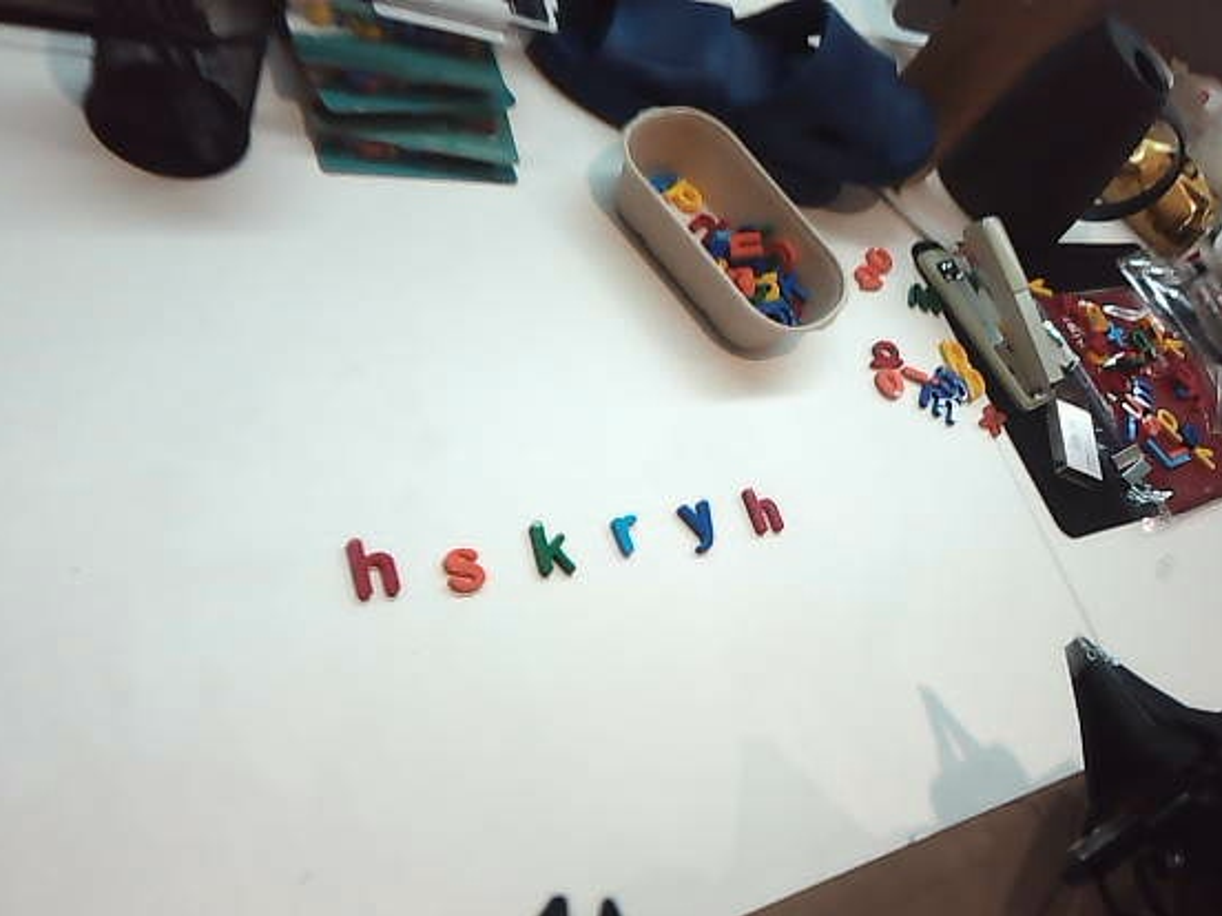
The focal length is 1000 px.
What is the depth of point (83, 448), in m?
0.461
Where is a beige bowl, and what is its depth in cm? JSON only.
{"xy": [682, 142], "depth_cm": 72.5}
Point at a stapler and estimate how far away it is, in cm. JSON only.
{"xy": [981, 286], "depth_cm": 84.4}
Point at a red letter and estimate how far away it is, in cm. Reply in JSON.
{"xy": [461, 563], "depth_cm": 52.1}
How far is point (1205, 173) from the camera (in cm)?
110.7
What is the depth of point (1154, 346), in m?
0.967
